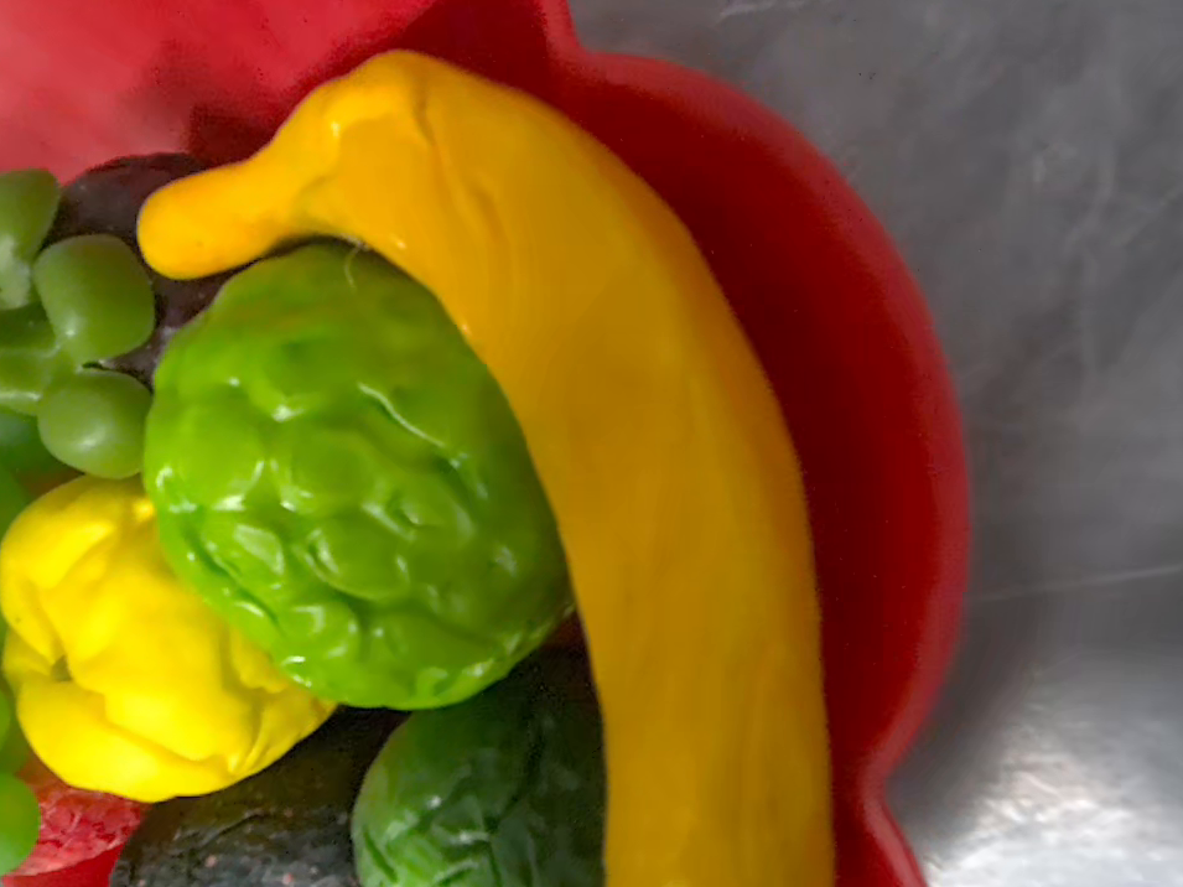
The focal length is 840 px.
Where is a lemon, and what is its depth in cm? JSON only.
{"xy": [136, 657], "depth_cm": 12.6}
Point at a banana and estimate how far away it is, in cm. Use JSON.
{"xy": [663, 541], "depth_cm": 8.7}
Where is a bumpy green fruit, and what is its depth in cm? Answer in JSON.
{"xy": [341, 477], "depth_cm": 10.6}
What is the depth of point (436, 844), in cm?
11.6
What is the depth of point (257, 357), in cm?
10.7
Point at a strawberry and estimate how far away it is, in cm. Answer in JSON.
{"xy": [78, 833], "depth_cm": 16.5}
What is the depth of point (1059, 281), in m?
0.121
